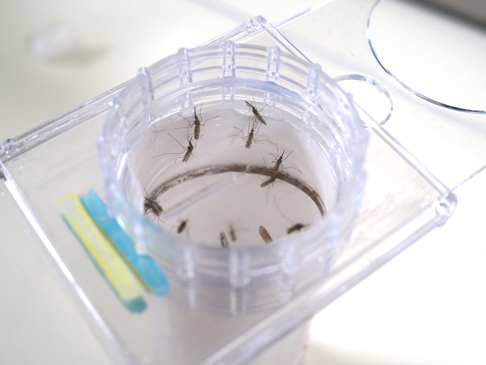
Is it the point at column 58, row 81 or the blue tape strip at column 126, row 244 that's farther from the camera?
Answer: Farther: the point at column 58, row 81
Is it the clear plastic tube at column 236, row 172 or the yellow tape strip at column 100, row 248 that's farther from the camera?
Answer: Farther: the clear plastic tube
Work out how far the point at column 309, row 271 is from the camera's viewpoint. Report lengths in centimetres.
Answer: Maybe 13.6 cm.
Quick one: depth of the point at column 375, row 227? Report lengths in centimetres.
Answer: The point at column 375, row 227 sits about 14.3 cm away.
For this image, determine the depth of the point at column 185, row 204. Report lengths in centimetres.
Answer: Roughly 15.4 cm.
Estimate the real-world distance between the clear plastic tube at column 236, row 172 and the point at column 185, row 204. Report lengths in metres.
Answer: Around 0.015 m, point to point.
